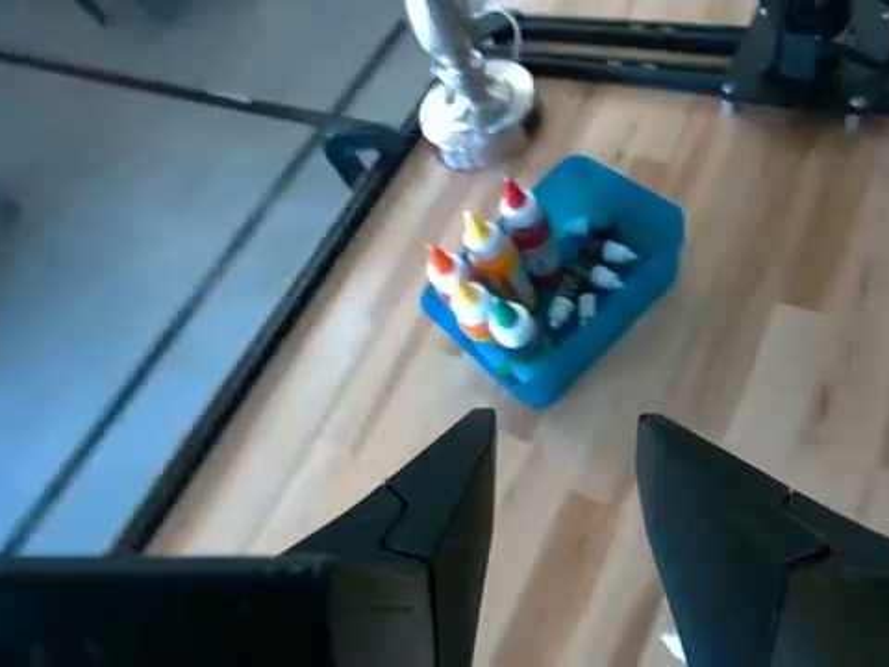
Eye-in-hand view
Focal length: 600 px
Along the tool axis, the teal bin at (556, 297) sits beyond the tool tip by 390 mm.
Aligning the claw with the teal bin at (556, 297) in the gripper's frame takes 17 mm to the right and 85 mm down.
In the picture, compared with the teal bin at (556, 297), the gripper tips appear lower.
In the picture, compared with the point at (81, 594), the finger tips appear higher.
